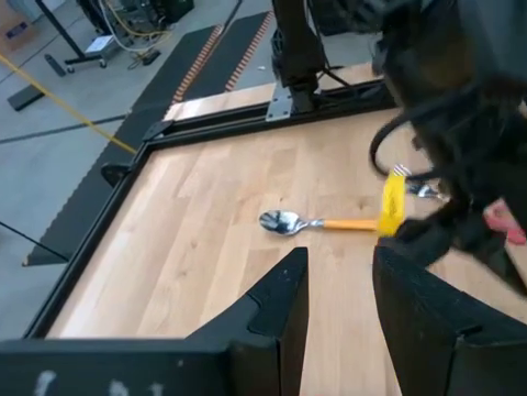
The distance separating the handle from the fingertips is 387 mm.
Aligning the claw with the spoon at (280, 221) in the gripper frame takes 53 mm to the left and 150 mm down.
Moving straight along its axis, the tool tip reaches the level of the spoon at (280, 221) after 382 mm.
